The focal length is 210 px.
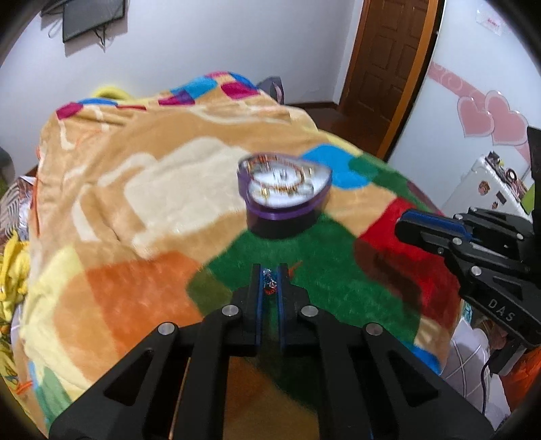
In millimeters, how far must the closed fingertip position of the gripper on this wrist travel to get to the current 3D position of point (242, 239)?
61

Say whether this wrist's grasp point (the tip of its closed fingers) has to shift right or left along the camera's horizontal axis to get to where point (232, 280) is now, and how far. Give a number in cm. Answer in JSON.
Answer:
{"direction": "left", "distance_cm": 2.9}

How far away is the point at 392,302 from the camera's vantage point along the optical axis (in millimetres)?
146

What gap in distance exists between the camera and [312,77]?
5.213ft

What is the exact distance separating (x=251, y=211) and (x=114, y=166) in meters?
0.223

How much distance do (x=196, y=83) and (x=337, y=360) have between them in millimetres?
790

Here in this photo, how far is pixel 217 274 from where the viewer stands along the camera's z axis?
158mm

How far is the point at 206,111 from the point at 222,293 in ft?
1.078

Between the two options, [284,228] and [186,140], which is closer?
[284,228]

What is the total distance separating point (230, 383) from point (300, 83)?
201.0cm

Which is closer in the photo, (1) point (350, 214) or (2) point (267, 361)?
(2) point (267, 361)

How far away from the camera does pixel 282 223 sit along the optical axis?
0.567ft

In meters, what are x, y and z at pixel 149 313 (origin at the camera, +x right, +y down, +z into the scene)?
(-0.077, 0.061, 0.106)

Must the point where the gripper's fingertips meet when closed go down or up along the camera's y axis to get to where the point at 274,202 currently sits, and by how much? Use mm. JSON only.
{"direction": "up", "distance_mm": 47}

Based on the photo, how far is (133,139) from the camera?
24.9cm

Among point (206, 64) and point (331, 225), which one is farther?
point (206, 64)

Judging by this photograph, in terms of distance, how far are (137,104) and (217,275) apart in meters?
0.672

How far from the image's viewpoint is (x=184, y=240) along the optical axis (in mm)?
173

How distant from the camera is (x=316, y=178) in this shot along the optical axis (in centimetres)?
20.9

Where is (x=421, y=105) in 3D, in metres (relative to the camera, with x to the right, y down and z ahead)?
(0.797, -0.592, 0.759)

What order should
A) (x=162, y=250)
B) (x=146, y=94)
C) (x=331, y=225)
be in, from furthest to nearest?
1. (x=146, y=94)
2. (x=331, y=225)
3. (x=162, y=250)

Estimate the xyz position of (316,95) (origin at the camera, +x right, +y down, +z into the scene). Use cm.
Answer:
(45.5, -122.1, 179.2)

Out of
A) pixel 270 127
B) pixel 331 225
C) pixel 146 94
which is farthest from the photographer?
pixel 146 94

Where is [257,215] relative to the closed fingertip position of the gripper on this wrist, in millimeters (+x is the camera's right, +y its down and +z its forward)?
(-11, -37, 42)

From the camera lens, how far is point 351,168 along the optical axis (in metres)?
0.273

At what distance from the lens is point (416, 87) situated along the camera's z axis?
2.331 feet

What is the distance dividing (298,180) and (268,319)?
14.2 centimetres
